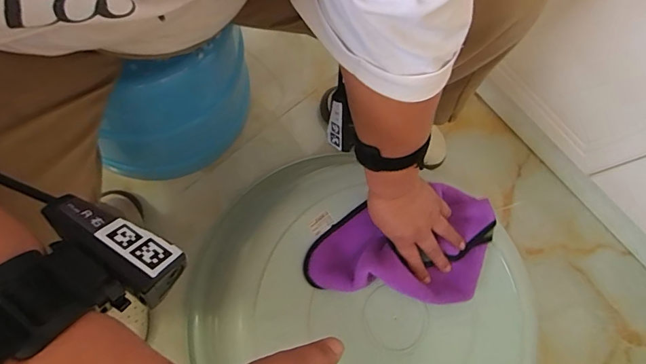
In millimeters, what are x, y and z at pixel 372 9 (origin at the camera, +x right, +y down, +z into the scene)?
(28, -97, 233)

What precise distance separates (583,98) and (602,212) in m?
0.28

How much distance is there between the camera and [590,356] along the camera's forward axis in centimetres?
73.7

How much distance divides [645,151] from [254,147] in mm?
600

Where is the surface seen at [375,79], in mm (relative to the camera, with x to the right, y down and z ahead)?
(38, -75, 303)

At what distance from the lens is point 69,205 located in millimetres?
211

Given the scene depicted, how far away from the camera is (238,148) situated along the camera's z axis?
2.369 ft

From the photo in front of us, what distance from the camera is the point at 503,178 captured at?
31.39 inches

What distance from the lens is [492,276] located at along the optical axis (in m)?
0.57

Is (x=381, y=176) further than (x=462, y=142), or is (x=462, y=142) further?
(x=462, y=142)

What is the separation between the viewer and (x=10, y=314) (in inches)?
6.07

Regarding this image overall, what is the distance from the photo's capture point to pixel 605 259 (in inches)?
31.89

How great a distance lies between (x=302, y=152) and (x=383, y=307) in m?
0.34

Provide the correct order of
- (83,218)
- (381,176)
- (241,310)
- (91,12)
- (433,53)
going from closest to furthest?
(91,12)
(83,218)
(433,53)
(381,176)
(241,310)

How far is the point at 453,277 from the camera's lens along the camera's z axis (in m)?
0.54

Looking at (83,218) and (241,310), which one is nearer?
(83,218)

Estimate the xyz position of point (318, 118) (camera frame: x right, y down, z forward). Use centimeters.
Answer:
(-0.8, -12.1, 79.4)

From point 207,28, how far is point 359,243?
309 mm

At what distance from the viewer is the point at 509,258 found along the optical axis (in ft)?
1.90

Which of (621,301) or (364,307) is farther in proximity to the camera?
(621,301)

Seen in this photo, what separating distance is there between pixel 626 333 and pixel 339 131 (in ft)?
2.39

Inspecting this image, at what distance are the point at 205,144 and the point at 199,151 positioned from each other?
0.01 meters

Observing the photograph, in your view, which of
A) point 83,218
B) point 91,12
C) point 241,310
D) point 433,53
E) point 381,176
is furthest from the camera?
point 241,310
